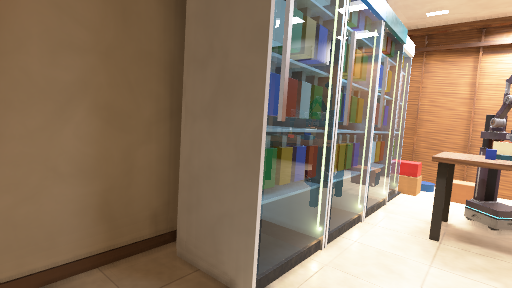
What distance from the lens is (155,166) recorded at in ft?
7.065

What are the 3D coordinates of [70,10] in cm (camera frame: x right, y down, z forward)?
(-107.5, -77.3, 162.5)

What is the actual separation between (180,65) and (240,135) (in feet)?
3.121

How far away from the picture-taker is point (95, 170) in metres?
1.823

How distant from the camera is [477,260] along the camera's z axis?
7.744 ft

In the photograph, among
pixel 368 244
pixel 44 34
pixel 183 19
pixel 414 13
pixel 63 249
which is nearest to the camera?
pixel 44 34

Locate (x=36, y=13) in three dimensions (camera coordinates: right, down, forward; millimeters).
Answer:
(-1180, -702, 1509)

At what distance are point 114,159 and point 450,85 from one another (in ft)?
18.694

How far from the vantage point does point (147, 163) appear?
82.66 inches

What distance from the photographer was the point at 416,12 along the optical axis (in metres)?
4.663

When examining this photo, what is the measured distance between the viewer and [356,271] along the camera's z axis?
6.734ft

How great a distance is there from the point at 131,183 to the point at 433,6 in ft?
16.444

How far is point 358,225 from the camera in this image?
3007 millimetres

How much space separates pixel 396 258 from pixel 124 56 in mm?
2578

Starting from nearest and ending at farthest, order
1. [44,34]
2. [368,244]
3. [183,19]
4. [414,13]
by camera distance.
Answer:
[44,34] → [183,19] → [368,244] → [414,13]

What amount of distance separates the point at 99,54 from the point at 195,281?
1564 millimetres

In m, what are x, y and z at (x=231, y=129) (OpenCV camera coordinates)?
(-0.149, -0.088, 1.712)

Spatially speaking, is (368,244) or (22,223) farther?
(368,244)

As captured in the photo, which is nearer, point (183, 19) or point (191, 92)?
point (191, 92)

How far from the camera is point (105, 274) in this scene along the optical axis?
1.810 m

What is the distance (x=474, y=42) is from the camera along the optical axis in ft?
15.826

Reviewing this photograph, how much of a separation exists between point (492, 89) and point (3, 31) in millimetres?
6290

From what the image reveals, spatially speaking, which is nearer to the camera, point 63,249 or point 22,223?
point 22,223
